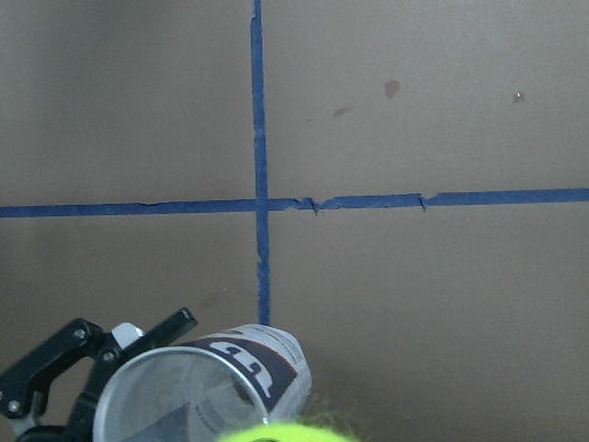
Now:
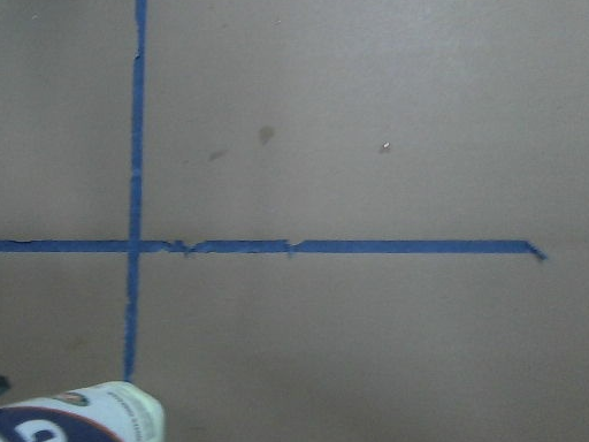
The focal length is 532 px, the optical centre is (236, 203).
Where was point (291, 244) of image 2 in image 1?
[425, 198]
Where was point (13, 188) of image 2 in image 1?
[137, 152]
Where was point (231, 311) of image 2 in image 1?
[365, 266]
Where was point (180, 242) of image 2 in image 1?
[308, 199]
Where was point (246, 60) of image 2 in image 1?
[368, 15]
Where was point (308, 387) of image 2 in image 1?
[449, 339]
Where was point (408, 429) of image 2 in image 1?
[557, 379]
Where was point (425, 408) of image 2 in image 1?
[573, 356]
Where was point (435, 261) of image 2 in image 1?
[577, 209]
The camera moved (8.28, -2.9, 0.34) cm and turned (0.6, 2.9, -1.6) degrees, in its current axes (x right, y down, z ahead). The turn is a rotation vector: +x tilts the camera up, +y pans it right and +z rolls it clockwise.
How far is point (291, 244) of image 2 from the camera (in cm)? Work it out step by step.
Match in image 1: (425, 198)
Lens distortion: small
Without the rotation = (425, 198) rotated by (-0.6, -2.9, 1.6) degrees = (395, 208)
Shift in x = 395 - 291 = 104 px
Pixels from centre = 395 - 236 = 159 px
Depth = (focal length * move right - pixels from centre * move ahead) / shift = (532 * 8.28 - 159 * 0.34) / 104 = (4404.96 - 54.06) / 104 = 4350.9 / 104 = 41.8 cm
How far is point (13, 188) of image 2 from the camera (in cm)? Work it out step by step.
Match in image 1: (137, 152)
Lens distortion: small
Without the rotation = (137, 152) rotated by (-0.6, -2.9, 1.6) degrees = (110, 154)
Shift in x = 110 - 13 = 97 px
Pixels from centre = 110 - 236 = -126 px
Depth = (focal length * move right - pixels from centre * move ahead) / shift = (532 * 8.28 - (-126) * 0.34) / 97 = (4404.96 - (-42.84)) / 97 = 4447.8 / 97 = 45.9 cm
